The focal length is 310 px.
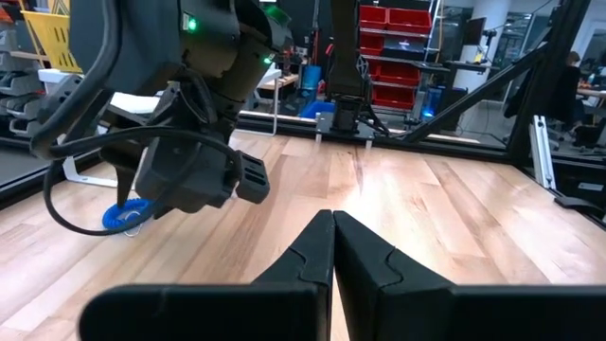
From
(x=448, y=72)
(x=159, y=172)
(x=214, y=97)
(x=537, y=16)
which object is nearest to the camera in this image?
(x=159, y=172)

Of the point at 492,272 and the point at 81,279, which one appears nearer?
the point at 81,279

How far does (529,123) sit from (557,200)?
19.1 centimetres

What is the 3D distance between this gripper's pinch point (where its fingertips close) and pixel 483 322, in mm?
75

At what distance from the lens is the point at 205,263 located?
0.919 feet

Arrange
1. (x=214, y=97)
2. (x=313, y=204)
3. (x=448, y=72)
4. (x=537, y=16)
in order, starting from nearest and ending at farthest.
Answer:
(x=214, y=97)
(x=313, y=204)
(x=448, y=72)
(x=537, y=16)

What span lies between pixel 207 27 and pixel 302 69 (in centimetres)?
341.9

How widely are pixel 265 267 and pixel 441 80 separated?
3.978 metres

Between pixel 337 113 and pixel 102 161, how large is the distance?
0.433 metres

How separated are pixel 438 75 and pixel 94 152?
3.912 metres

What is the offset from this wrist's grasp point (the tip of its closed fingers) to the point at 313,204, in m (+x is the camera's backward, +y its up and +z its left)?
(-0.296, -0.022, -0.001)

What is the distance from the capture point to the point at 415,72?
12.043 ft

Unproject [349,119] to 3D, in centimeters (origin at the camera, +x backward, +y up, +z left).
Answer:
(-65.0, 11.3, -9.4)

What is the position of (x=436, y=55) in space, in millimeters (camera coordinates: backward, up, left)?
(-3740, 1445, -1600)

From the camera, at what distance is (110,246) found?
11.34 inches

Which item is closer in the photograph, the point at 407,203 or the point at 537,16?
the point at 407,203

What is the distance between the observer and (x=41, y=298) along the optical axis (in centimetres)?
22.7

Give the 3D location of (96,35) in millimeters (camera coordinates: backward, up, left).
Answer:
(-146, 66, 101)

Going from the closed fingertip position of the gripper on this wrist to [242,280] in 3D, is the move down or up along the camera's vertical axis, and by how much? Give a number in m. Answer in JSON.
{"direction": "down", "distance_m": 0.074}

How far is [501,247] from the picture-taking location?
1.150 ft

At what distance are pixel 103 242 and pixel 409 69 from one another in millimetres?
3905

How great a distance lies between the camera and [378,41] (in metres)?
3.778

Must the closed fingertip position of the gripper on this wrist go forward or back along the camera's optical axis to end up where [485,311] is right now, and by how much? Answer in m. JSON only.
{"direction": "back", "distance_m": 0.074}

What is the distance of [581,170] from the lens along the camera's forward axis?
24.52 inches

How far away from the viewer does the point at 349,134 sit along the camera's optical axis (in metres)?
0.650

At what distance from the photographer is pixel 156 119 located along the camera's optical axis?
232 mm

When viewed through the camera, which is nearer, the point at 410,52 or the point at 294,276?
the point at 294,276
